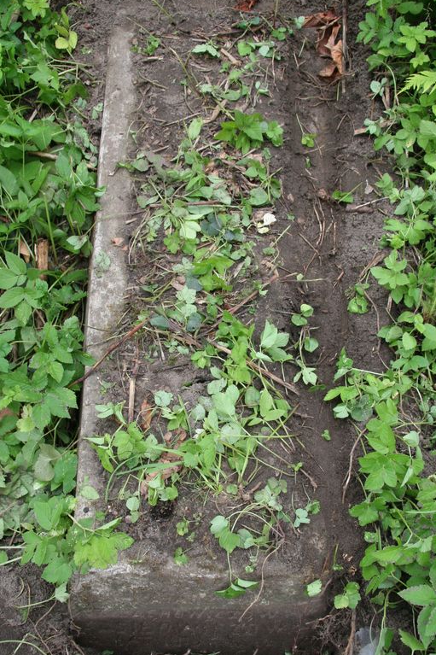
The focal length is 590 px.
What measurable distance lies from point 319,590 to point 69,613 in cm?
96

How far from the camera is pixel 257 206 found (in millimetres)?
2696

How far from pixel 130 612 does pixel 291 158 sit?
2.08 meters

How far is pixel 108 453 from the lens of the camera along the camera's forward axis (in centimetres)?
232

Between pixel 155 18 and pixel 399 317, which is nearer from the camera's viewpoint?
pixel 399 317

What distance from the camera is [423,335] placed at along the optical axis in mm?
2522

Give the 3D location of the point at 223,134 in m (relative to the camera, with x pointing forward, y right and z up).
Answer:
(2.73, 0.02, 0.88)

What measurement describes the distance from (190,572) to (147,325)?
100cm

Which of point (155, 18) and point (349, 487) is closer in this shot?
point (349, 487)

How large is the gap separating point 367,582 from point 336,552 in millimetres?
169

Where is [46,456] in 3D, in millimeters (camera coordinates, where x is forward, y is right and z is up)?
(2444, -702, -528)

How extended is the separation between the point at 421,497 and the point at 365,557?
0.31 meters

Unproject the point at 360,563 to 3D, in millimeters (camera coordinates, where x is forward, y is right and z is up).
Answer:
(2246, 542, -897)

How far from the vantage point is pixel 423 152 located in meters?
2.74

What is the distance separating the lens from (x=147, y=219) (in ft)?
8.78

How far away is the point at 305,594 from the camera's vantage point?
2.23 m

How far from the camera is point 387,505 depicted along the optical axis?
2.30 meters

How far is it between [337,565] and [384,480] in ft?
1.32

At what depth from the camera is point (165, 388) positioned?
8.04ft

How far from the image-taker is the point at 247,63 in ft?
9.52
